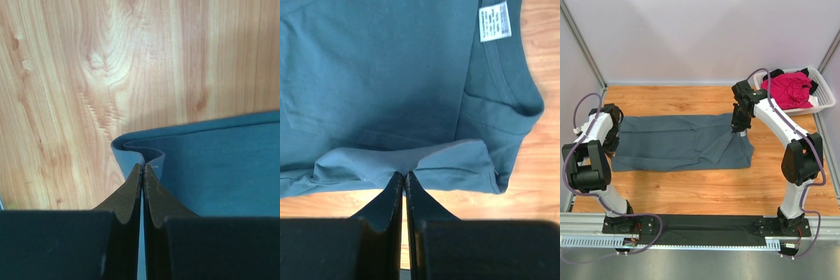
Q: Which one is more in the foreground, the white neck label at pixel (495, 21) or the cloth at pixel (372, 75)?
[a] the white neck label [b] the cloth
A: a
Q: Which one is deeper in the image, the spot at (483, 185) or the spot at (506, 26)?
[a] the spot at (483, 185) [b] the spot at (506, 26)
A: a
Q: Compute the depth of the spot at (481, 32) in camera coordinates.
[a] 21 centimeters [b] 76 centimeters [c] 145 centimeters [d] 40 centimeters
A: a
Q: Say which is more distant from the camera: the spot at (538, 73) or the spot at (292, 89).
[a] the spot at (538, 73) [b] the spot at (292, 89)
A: b
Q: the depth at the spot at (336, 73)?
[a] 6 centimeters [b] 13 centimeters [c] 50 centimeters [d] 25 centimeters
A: d
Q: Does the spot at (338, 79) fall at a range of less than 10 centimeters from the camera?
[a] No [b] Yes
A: a
